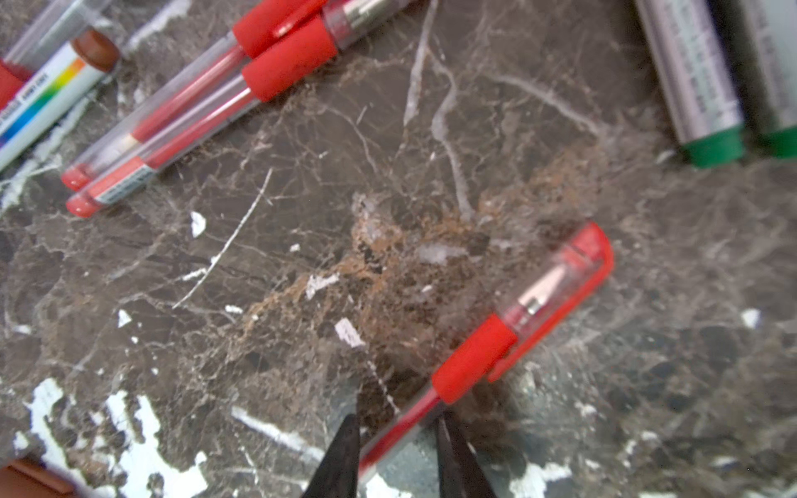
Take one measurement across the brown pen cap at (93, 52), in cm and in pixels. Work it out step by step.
True span ≈ 1.0 cm
Edges: (86, 61), (107, 38)
Span in the image = √((107 − 86)² + (61 − 38)²) = 31 px
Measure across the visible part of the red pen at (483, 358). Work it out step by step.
True span ≈ 1.5 cm
Edges: (466, 340), (500, 376)
Span in the image = √((500 − 466)² + (376 − 340)²) = 50 px
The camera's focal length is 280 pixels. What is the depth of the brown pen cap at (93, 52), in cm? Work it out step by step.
Distance from the camera = focal length × true span ÷ span in the image = 280 × 1.0 ÷ 31 = 9.0 cm
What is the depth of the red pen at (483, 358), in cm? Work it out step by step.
Distance from the camera = focal length × true span ÷ span in the image = 280 × 1.5 ÷ 50 = 8.4 cm
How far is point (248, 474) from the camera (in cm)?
11.2
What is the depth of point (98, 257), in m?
0.113
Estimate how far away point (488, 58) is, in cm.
8.5
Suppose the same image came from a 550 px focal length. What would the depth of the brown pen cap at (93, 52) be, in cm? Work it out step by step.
Distance from the camera = focal length × true span ÷ span in the image = 550 × 1.0 ÷ 31 = 17.7 cm
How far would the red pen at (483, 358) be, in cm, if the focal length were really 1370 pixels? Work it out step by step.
Distance from the camera = focal length × true span ÷ span in the image = 1370 × 1.5 ÷ 50 = 41.1 cm
